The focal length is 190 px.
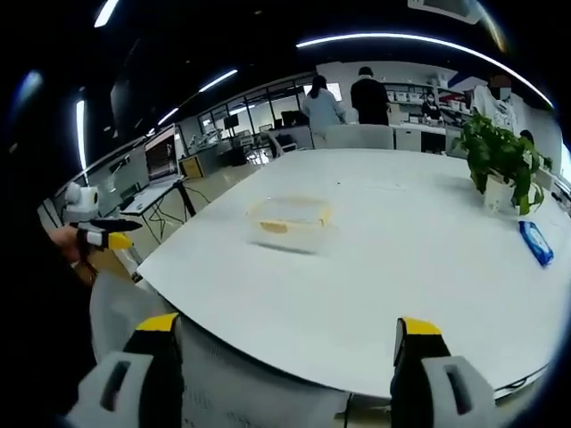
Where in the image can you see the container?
(290, 220)

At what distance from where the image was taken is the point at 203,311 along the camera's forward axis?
0.310 m

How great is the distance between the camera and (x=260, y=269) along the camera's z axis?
378 mm

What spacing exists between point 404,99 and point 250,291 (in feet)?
15.697

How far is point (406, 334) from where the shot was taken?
0.072 metres

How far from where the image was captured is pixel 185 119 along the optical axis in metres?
4.669

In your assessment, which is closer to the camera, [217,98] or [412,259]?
[412,259]

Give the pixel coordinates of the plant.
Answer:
(495, 156)

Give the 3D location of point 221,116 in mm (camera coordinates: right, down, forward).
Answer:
(-2037, -3582, 4900)

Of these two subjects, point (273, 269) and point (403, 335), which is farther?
point (273, 269)

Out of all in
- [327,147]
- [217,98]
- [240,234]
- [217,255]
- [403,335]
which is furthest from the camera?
[217,98]

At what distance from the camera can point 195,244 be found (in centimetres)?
51.2

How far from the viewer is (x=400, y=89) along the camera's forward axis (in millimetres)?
2747

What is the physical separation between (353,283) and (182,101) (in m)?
6.042

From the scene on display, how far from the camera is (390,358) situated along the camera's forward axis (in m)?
0.177

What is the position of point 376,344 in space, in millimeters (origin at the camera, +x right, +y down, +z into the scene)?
(122, 157, 202)

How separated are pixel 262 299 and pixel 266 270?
70mm

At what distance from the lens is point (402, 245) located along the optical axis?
1.106ft

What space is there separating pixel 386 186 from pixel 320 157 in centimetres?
53.4
